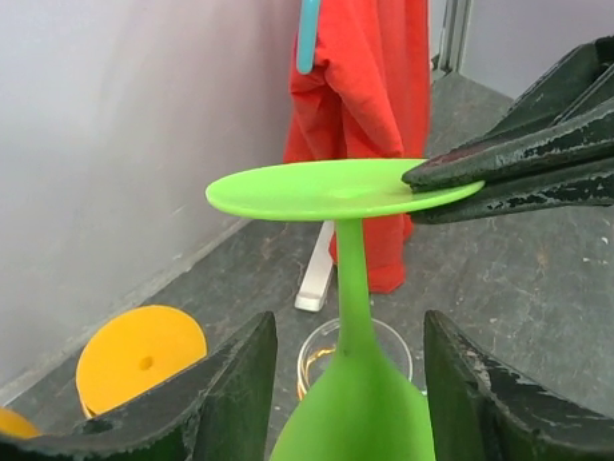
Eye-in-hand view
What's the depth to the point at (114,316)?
641 millimetres

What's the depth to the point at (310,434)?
149 millimetres

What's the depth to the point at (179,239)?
660 millimetres

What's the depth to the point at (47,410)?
581 millimetres

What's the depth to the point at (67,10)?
436 millimetres

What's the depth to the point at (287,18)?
598 millimetres

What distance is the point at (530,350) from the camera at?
571 millimetres

